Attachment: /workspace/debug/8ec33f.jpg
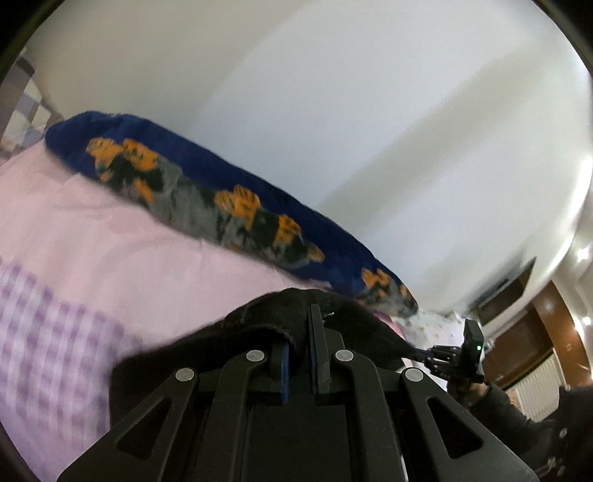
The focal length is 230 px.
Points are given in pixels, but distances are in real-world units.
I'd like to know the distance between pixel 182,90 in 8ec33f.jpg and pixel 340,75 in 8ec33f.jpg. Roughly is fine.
approximately 12 in
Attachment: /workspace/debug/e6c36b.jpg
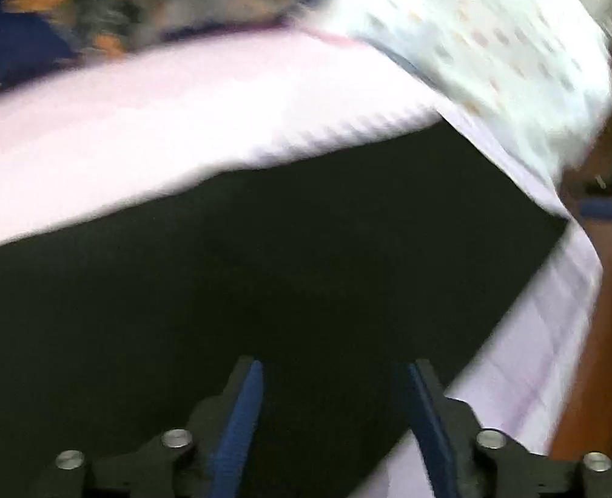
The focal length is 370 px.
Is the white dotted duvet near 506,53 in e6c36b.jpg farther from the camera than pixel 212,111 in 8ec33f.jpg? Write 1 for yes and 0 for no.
1
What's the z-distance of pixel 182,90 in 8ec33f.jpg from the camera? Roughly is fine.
approximately 12 in
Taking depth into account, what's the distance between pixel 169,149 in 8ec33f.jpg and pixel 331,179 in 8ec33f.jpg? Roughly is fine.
approximately 14 in
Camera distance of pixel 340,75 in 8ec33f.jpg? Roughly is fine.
approximately 13 in
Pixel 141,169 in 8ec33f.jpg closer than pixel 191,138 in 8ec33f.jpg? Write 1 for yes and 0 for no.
1
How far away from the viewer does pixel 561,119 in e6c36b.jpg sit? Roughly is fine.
approximately 25 in
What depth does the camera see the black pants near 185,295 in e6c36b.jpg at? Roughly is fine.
approximately 7 in
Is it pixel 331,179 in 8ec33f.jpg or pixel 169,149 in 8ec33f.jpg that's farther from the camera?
pixel 331,179 in 8ec33f.jpg
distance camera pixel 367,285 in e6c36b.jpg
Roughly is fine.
approximately 9 in
